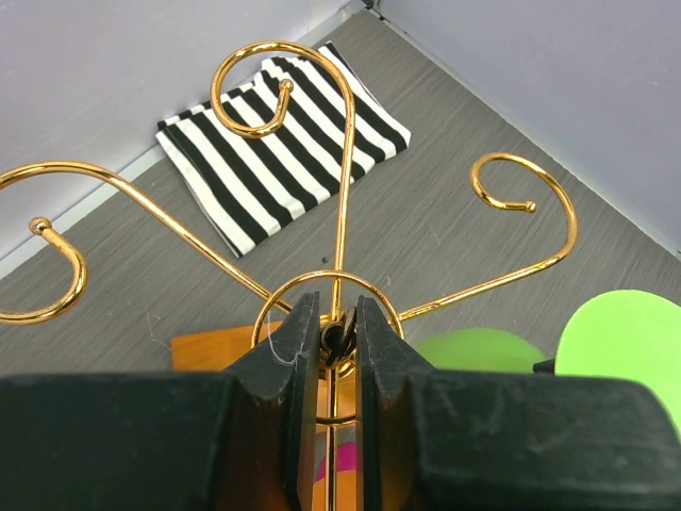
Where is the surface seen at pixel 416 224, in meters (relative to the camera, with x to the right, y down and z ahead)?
(0.098, -0.043, 0.543)

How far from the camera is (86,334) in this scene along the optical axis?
429 millimetres

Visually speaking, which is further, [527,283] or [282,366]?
[527,283]

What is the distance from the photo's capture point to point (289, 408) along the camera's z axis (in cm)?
6.3

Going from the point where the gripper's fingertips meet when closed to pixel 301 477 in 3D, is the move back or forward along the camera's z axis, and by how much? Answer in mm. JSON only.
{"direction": "back", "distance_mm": 69}

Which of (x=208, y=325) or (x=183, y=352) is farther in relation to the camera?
(x=208, y=325)

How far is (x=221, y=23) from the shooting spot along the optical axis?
48.0cm

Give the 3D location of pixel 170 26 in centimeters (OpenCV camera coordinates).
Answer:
(-17.5, -23.7, 42.3)

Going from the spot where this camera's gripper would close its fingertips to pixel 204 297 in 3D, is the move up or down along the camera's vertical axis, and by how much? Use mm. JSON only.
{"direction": "down", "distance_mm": 28}

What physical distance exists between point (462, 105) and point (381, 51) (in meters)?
0.149

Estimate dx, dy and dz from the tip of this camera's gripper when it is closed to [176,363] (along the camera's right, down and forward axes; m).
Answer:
(-0.163, 0.090, 0.267)

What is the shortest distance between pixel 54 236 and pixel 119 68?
0.360 metres

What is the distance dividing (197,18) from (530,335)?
534 mm

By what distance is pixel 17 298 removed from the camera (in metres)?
0.429

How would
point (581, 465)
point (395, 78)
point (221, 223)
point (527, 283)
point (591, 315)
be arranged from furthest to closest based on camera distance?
point (395, 78)
point (527, 283)
point (221, 223)
point (591, 315)
point (581, 465)

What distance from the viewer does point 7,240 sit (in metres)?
0.443

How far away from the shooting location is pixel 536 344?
516 millimetres

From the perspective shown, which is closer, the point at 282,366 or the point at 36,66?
the point at 282,366

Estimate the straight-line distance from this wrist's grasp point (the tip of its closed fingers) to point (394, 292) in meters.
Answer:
0.363

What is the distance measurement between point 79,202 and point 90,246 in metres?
0.063

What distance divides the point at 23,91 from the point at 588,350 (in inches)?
17.50

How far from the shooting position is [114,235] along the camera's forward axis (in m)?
0.468

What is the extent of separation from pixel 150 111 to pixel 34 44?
0.519ft

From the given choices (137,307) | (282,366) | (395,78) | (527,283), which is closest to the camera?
(282,366)

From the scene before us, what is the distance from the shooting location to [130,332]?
1.435ft

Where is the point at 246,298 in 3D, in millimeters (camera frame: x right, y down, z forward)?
(-107, 47, 471)

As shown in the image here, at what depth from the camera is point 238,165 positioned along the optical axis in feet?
1.691
